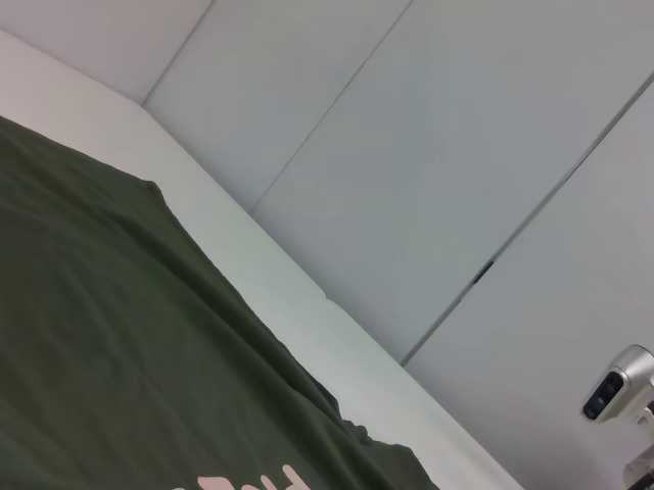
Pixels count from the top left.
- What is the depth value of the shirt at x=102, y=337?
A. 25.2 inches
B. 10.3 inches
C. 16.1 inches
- C
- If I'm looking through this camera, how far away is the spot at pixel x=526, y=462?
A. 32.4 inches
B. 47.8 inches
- A
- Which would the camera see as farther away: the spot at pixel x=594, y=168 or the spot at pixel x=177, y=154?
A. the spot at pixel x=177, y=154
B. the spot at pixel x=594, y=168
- A
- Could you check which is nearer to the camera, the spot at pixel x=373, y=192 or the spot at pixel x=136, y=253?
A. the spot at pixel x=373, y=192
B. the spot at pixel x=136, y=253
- B
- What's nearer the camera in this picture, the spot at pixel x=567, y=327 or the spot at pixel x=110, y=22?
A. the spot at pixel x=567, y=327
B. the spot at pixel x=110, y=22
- A
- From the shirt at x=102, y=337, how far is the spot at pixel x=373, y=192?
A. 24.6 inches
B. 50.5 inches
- A
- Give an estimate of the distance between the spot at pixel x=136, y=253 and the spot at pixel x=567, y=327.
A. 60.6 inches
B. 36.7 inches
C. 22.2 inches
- C
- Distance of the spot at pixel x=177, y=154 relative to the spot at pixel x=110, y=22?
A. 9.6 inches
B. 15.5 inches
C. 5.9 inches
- A
